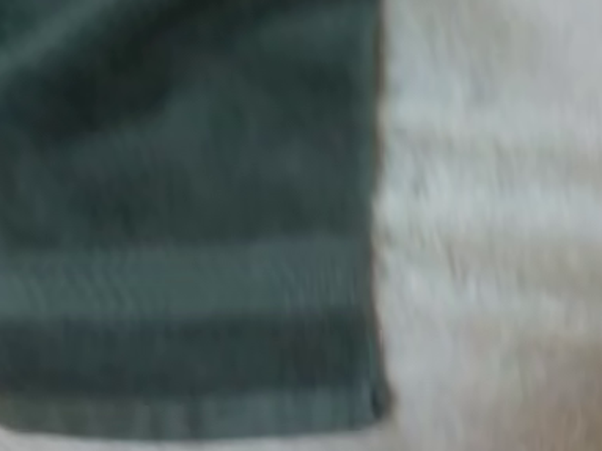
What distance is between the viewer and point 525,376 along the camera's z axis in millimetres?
329

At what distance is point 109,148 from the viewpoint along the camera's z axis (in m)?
0.376

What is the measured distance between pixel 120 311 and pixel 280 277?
0.062 m

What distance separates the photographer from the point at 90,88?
14.90 inches

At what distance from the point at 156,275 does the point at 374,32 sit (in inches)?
4.85

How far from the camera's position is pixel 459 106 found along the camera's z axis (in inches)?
13.81

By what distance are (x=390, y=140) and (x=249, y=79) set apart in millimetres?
59

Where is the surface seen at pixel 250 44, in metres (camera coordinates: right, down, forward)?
(-0.019, -0.068, 0.367)

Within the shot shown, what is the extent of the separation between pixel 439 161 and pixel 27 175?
0.521ft

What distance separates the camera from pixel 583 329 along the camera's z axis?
32.7 centimetres

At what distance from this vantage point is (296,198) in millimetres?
358

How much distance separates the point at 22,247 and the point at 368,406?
147 millimetres

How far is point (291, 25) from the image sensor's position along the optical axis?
14.40 inches

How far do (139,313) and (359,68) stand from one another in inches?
4.85

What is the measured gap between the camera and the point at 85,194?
377mm

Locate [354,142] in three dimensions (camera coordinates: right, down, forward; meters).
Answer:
(0.020, -0.031, 0.357)

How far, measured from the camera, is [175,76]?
371mm

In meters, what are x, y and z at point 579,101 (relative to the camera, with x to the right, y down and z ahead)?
(0.101, -0.045, 0.341)
